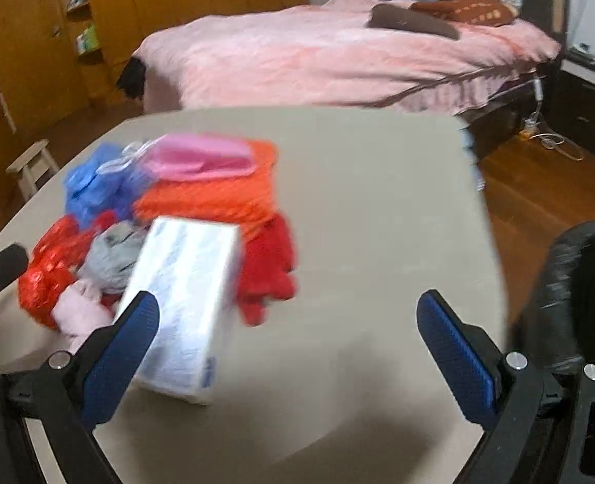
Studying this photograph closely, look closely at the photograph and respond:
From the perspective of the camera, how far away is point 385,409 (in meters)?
0.14

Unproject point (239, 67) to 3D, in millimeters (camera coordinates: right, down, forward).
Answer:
(-123, -369, 595)

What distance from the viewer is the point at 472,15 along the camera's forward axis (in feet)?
3.39

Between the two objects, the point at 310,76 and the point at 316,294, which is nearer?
the point at 316,294

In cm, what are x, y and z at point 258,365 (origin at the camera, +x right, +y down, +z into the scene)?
(-2.2, 7.1, 17.2)

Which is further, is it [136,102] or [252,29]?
[136,102]

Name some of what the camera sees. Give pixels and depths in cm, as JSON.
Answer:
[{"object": "white carton", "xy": [184, 308], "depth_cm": 15.4}]

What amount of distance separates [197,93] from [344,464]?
2.098 feet

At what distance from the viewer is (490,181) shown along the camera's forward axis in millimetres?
1026

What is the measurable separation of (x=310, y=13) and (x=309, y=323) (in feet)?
5.92

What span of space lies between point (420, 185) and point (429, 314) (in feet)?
0.65

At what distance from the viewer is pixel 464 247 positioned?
0.707ft

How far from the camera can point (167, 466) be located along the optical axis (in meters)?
0.13

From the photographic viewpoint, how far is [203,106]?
1.803 ft

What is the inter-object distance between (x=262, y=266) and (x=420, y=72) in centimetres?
76.8

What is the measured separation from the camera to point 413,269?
0.21 metres

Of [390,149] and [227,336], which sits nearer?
[227,336]

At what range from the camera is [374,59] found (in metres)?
0.66
